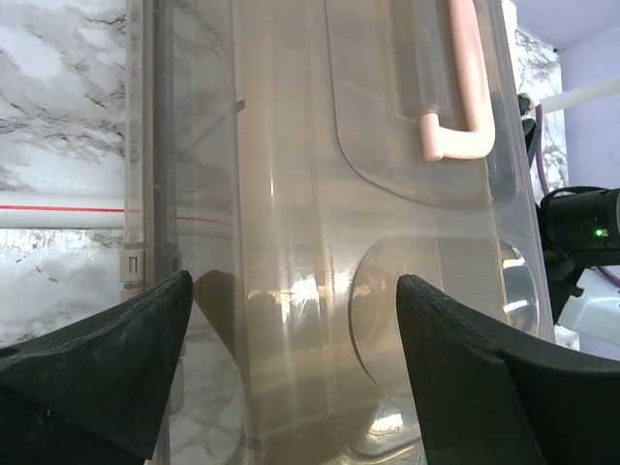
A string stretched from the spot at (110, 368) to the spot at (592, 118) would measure 100.4 cm.
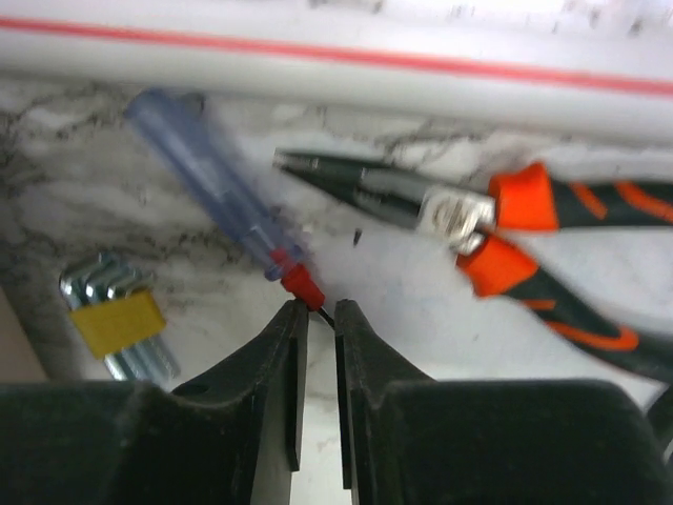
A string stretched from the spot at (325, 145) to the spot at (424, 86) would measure 4.2 cm.
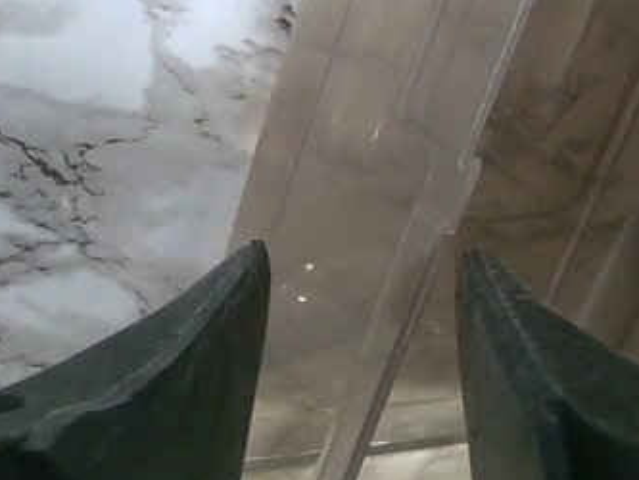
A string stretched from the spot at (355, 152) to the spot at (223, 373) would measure 15.8 cm.
